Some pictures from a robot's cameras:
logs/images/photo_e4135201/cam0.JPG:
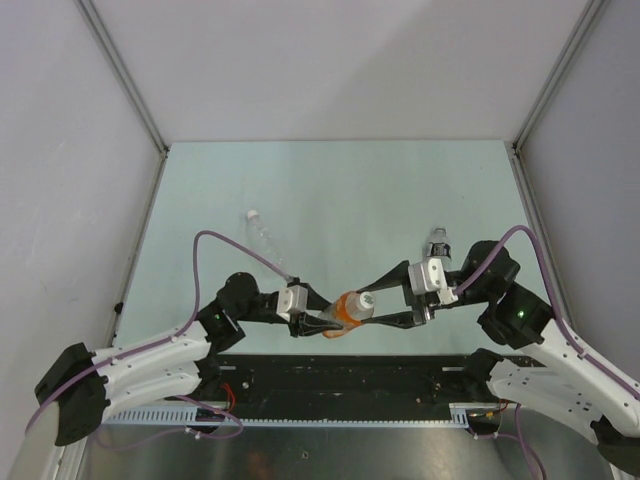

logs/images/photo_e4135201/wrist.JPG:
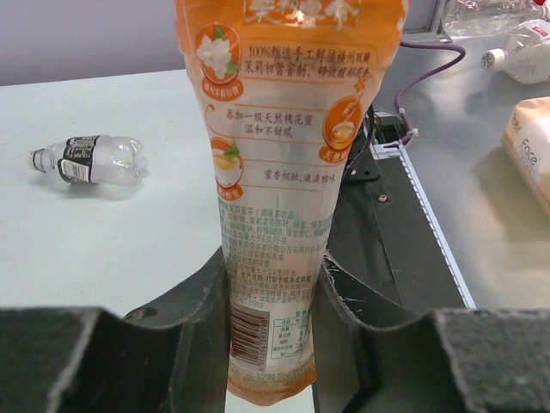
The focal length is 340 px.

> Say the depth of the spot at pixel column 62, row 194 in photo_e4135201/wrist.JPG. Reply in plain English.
From where the picture was taken, the spot at pixel column 62, row 194 in photo_e4135201/wrist.JPG is about 444 millimetres away.
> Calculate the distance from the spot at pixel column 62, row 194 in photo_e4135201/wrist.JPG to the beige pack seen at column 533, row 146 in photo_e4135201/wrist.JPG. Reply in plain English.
The actual distance between the spot at pixel column 62, row 194 in photo_e4135201/wrist.JPG and the beige pack seen at column 533, row 146 in photo_e4135201/wrist.JPG is close to 574 millimetres.
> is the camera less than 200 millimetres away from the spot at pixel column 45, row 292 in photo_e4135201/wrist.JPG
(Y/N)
N
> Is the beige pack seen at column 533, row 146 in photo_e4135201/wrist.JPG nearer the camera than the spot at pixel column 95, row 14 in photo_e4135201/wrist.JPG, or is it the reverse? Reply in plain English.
Of the beige pack seen at column 533, row 146 in photo_e4135201/wrist.JPG and the spot at pixel column 95, row 14 in photo_e4135201/wrist.JPG, the shallower in depth is the beige pack seen at column 533, row 146 in photo_e4135201/wrist.JPG.
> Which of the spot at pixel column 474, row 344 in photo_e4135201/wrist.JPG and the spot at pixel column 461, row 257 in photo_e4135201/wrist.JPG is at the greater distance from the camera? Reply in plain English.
In terms of distance to the camera, between the spot at pixel column 474, row 344 in photo_e4135201/wrist.JPG and the spot at pixel column 461, row 257 in photo_e4135201/wrist.JPG the larger belongs to the spot at pixel column 461, row 257 in photo_e4135201/wrist.JPG.
